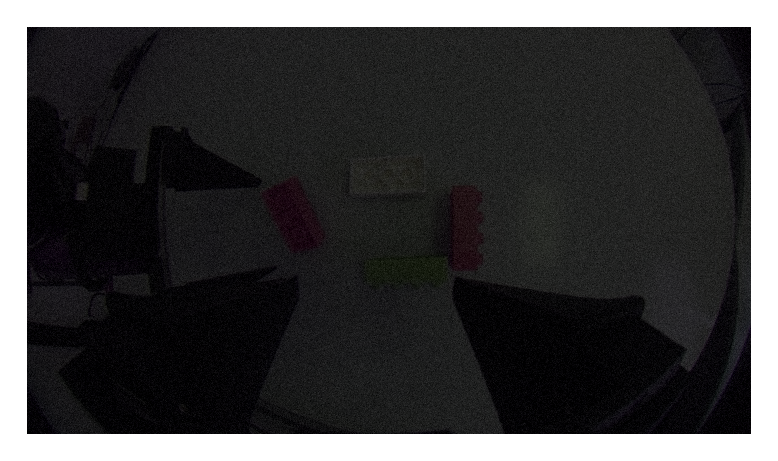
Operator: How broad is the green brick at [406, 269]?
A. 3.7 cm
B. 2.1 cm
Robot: B.
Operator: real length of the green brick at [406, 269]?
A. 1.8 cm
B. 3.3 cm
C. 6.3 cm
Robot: C.
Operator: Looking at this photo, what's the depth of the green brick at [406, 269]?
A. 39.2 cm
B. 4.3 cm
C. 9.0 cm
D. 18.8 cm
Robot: D.
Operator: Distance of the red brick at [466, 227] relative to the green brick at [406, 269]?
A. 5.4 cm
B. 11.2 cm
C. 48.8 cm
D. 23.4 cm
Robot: A.
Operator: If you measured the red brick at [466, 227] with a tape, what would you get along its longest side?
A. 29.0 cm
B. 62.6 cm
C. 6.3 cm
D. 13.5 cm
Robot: C.
